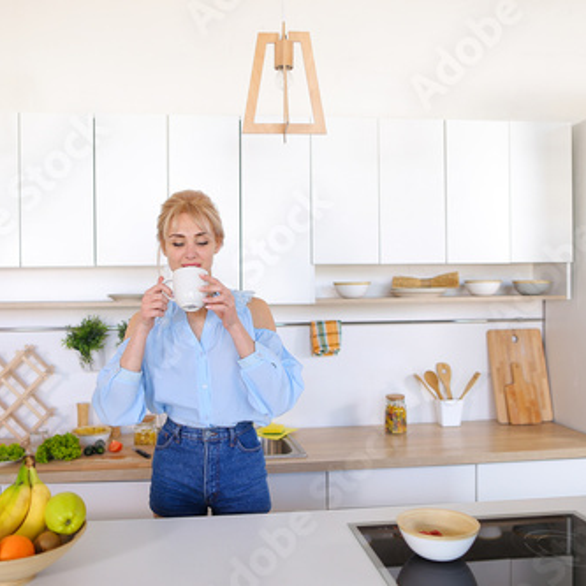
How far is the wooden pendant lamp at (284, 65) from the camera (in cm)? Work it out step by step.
Edge pixels: (282, 24), (282, 135)
Actual size ≈ 29.3 cm
Size in pixels = 135 - 24 = 111 px
Focal length ≈ 620 px
Depth = focal length · actual size / size in pixels = 620 · 29.3 / 111 = 163.7 cm
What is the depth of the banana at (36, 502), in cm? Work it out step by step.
Edge pixels: (33, 466), (20, 535)
Actual size ≈ 12.5 cm
Size in pixels = √((33 - 20)² + (535 - 466)²) = 70 px
Depth = focal length · actual size / size in pixels = 620 · 12.5 / 70 = 110.7 cm
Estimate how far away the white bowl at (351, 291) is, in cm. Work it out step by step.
Edge pixels: (333, 285), (370, 284)
Actual size ≈ 15.7 cm
Size in pixels = √((370 - 333)² + (285 - 284)²) = 37 px
Depth = focal length · actual size / size in pixels = 620 · 15.7 / 37 = 263.1 cm
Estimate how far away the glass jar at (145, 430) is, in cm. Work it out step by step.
Edge pixels: (147, 414), (147, 446)
Actual size ≈ 12.7 cm
Size in pixels = 446 - 414 = 32 px
Depth = focal length · actual size / size in pixels = 620 · 12.7 / 32 = 246.1 cm
